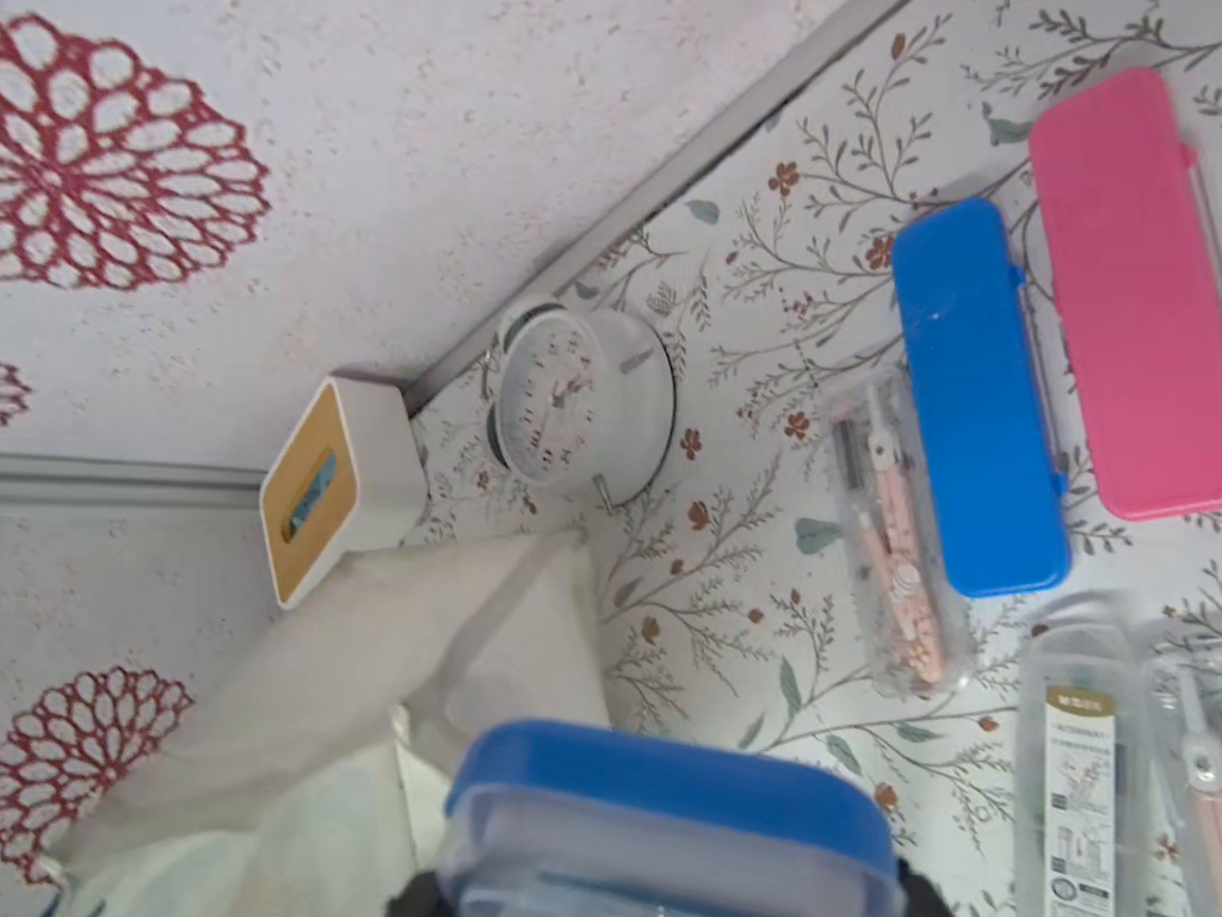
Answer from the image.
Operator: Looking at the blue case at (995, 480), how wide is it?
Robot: 5.0 centimetres.
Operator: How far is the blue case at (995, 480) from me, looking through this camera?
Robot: 34.0 centimetres.
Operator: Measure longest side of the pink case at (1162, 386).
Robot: 16.0 centimetres.
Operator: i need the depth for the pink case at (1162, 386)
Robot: 29.8 centimetres.
